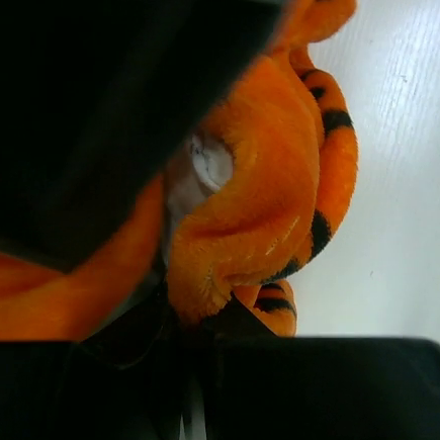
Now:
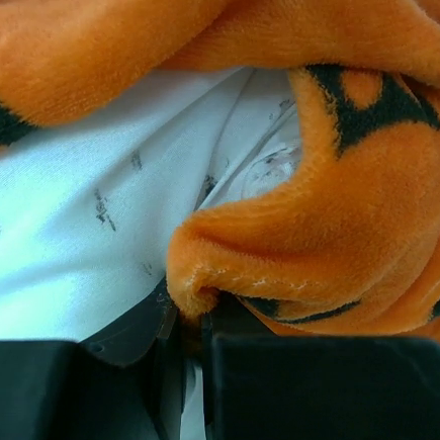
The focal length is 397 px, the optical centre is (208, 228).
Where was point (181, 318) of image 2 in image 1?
on the gripper
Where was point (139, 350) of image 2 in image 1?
on the gripper
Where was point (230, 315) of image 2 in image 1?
on the gripper
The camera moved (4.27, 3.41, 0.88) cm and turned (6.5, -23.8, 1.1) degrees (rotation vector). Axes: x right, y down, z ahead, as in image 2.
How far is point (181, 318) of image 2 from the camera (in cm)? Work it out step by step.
In image 1: it moves with the camera, so can't triangulate
Depth: about 10.2 cm
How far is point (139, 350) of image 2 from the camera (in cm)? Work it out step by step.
In image 1: it moves with the camera, so can't triangulate
Depth: about 7.2 cm
